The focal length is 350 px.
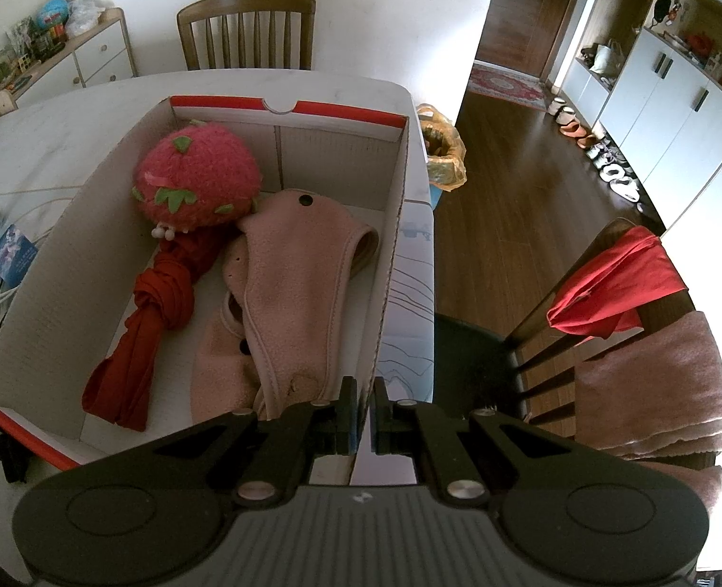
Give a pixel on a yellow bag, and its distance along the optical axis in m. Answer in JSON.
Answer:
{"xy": [441, 149], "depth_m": 1.230}

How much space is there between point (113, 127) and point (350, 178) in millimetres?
394

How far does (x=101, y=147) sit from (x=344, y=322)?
0.426m

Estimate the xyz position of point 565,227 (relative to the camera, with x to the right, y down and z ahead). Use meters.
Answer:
(0.929, -0.305, 1.412)

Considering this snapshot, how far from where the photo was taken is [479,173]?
153.0 cm

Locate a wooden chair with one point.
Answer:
(246, 2)

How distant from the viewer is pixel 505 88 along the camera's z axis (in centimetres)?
208.9

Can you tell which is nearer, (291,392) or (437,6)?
(291,392)

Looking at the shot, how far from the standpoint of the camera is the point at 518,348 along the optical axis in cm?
67.0

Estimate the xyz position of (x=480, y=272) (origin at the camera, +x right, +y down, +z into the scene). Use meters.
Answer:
(0.425, -0.076, 1.216)

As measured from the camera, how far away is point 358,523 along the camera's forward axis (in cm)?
4.7

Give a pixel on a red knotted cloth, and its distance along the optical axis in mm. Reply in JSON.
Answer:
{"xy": [146, 326], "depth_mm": 203}

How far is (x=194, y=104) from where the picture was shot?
24.2 cm

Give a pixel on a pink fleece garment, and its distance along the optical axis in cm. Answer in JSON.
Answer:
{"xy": [288, 307], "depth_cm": 22.7}

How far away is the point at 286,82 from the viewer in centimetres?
45.2

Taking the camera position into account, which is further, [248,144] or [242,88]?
[242,88]

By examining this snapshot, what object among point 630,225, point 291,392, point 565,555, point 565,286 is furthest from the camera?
point 565,286

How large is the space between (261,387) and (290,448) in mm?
127

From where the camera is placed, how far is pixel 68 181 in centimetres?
33.0

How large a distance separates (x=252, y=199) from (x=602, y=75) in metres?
2.716

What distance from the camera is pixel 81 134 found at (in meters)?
0.383

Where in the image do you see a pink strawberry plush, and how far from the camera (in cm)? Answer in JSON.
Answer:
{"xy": [198, 178], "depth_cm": 21.1}
